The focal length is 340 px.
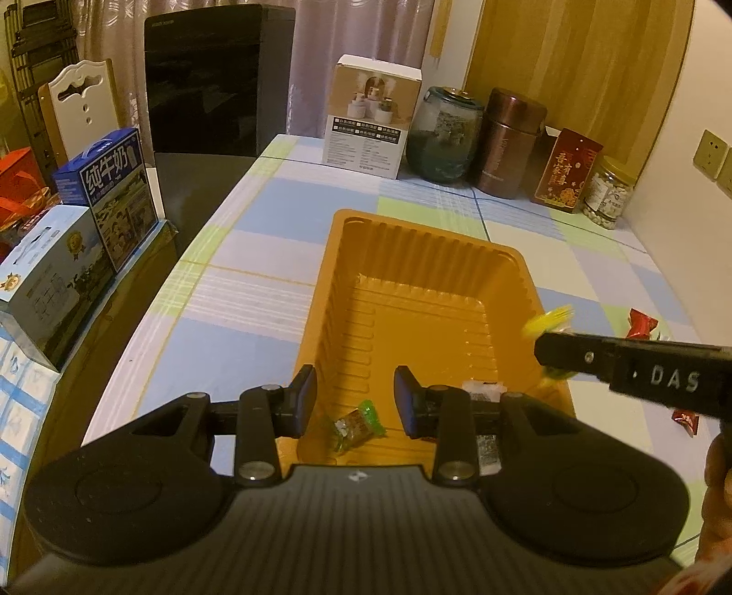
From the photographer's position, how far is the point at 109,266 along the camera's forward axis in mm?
631

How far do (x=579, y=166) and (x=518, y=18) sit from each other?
0.316 m

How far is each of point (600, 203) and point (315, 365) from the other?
0.705 meters

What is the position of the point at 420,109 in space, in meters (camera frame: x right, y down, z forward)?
(0.111, -0.311, 0.527)

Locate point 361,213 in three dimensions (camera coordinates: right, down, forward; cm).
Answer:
(0.5, -7.8, 35.1)

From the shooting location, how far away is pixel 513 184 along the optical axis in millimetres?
582

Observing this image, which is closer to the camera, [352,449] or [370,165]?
[352,449]

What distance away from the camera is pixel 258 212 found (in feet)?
1.455

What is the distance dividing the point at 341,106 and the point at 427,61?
2.654 ft

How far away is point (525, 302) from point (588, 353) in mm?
196

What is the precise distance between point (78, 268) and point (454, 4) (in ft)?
3.549

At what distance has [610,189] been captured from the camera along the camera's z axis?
554mm

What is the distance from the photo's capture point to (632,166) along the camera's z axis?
593 millimetres

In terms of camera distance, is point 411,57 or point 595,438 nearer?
point 595,438

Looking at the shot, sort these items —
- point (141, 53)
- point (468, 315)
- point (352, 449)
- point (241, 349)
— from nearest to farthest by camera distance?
1. point (352, 449)
2. point (241, 349)
3. point (468, 315)
4. point (141, 53)

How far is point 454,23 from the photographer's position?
63.2 cm

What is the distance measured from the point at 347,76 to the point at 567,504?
0.552 meters

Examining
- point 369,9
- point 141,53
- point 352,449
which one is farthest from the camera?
point 141,53

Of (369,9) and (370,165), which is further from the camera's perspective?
(369,9)

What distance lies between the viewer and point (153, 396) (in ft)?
0.790

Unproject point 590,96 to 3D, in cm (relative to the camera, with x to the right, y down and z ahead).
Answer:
(49.5, -40.7, 50.9)

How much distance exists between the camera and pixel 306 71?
1.268 meters

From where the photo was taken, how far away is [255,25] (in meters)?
0.533
